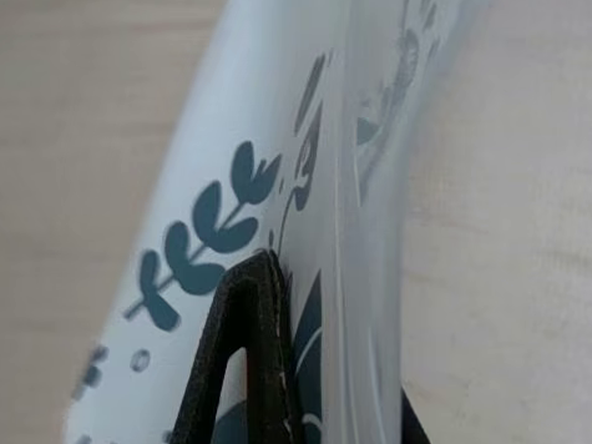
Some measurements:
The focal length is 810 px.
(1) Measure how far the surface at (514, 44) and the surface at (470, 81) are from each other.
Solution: 1.7 cm
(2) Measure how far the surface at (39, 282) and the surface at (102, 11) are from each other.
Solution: 10.2 cm
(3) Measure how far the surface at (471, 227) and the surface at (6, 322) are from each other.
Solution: 14.7 cm
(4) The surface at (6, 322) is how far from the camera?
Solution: 25.4 cm
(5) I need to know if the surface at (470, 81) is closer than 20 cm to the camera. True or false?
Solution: false
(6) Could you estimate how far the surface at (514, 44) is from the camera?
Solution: 26.3 cm
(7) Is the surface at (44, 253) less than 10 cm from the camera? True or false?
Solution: false
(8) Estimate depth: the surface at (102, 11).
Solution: 29.4 cm
